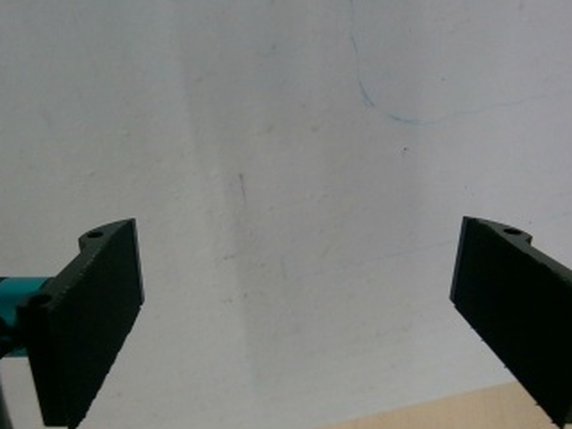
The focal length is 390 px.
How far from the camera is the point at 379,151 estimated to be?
0.201m

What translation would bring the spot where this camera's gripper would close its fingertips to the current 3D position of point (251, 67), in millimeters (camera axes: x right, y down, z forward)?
(-16, -73, 63)

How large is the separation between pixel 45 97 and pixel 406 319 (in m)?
0.228

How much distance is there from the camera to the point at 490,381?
0.275 m

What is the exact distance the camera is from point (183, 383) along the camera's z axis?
22.9 centimetres

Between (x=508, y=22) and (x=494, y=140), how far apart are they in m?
0.056

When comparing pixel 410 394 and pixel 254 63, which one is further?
pixel 410 394

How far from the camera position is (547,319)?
7.7 cm

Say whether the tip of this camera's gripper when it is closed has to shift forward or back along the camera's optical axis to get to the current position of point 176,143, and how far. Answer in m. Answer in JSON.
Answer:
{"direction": "forward", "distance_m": 0.068}

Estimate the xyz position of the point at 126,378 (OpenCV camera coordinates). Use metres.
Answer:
(-0.094, 0.096, 0.220)

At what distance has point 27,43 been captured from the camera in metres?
0.155

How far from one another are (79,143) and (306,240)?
0.122 m

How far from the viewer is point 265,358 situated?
23.4 centimetres

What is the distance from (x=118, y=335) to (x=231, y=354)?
0.153 m

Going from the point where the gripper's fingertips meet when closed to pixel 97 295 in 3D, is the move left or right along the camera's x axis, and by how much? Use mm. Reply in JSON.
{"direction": "left", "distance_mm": 38}

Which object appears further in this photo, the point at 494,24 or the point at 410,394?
the point at 410,394

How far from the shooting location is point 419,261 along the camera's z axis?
23.0cm

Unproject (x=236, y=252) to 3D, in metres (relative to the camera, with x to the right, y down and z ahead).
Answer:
(-0.027, 0.020, 0.206)

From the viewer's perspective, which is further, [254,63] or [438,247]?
[438,247]

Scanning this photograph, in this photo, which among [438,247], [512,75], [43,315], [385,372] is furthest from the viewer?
[385,372]

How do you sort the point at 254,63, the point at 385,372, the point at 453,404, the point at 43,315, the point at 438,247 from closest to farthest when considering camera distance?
the point at 43,315 < the point at 254,63 < the point at 438,247 < the point at 385,372 < the point at 453,404

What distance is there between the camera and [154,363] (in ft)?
0.723

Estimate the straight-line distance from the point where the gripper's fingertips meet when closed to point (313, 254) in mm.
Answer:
105

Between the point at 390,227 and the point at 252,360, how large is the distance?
0.112 metres

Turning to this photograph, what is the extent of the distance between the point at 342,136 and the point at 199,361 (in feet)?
0.497

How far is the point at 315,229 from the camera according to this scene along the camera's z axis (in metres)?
0.210

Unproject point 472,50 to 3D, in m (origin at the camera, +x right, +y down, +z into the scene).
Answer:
(0.089, -0.079, 0.193)
